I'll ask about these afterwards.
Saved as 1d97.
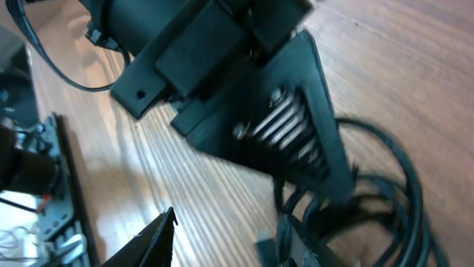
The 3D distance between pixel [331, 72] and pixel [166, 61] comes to 28 centimeters.
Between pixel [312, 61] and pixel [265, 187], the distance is 21 centimeters.
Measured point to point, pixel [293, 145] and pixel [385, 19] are 29 centimeters apart.
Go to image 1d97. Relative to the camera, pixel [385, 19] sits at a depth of 31 centimeters.
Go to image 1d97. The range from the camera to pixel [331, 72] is 31 centimeters.
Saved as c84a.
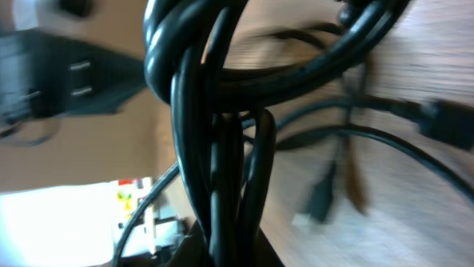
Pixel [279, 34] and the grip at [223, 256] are 21 centimeters apart.
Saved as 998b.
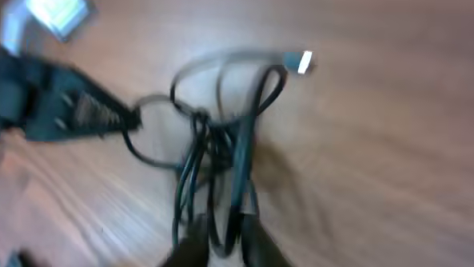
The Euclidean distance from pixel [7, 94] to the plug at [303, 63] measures 28 centimeters.
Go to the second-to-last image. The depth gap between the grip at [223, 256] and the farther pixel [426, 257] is 7 centimeters.
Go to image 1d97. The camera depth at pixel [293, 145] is 11 centimeters.
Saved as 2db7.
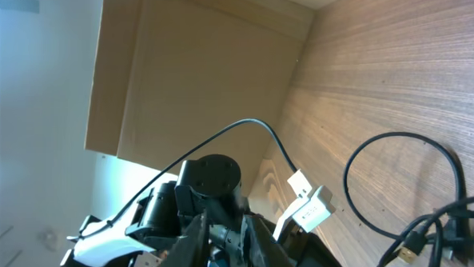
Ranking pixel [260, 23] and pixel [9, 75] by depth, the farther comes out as pixel [9, 75].
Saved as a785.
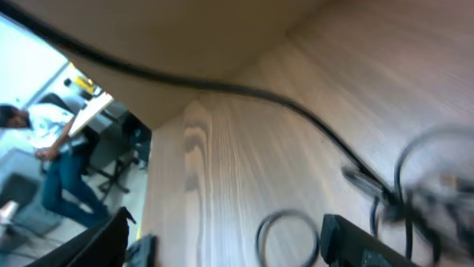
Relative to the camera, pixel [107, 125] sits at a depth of 240 centimeters.
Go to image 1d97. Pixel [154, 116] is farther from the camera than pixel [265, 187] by 11 centimeters.
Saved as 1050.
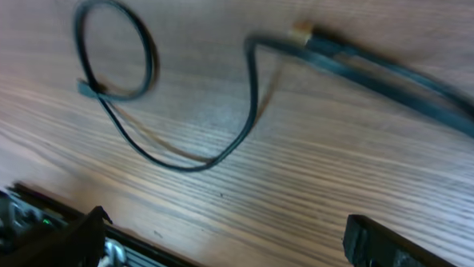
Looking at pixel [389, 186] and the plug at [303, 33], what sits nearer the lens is the plug at [303, 33].
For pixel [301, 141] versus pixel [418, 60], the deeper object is pixel [301, 141].
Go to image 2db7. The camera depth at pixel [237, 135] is 106 centimeters.
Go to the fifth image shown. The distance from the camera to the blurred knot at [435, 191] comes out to 31 centimeters.
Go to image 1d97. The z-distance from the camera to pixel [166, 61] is 8 centimeters.
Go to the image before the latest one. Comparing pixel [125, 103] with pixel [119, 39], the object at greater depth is pixel [125, 103].
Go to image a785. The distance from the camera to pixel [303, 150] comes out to 45 centimeters.
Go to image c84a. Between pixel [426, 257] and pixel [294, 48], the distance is 17 centimeters.
